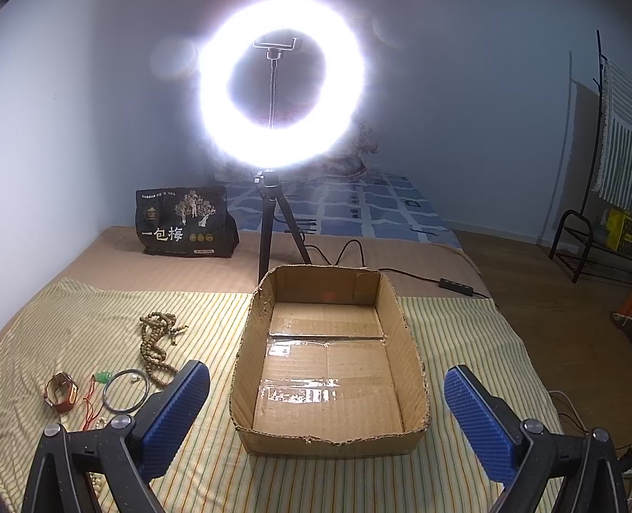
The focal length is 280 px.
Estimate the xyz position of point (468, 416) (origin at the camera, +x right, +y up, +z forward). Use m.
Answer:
(0.053, -0.054, 0.076)

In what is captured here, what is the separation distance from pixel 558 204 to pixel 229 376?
231.3 cm

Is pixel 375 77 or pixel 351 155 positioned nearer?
pixel 351 155

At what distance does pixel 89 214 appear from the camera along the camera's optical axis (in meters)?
0.60

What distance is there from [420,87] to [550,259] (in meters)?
1.41

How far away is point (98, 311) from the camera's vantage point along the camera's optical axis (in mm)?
384

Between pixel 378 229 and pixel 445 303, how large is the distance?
367 mm

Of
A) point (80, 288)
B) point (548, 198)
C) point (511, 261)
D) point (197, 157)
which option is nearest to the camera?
point (80, 288)

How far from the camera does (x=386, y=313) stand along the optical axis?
0.38 m

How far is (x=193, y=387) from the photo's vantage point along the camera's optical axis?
0.289 ft

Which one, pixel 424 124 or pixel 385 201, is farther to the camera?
pixel 424 124

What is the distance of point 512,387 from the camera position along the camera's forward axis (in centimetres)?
27.9

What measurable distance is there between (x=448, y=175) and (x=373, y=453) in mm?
1755

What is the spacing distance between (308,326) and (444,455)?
24.3 centimetres

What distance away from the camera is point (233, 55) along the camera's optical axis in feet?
1.20

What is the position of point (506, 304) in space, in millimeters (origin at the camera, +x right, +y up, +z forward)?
(828, -193, 1021)

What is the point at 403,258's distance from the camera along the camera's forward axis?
23.67 inches

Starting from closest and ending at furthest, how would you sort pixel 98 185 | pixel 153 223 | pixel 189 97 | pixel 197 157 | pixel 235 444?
pixel 235 444, pixel 153 223, pixel 98 185, pixel 189 97, pixel 197 157

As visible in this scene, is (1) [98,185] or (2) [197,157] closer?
(1) [98,185]

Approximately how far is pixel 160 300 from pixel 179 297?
0.04 metres

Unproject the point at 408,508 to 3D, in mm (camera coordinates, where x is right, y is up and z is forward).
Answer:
(81, -221, 166)

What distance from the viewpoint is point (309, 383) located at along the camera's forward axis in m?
0.30

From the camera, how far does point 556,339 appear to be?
799mm
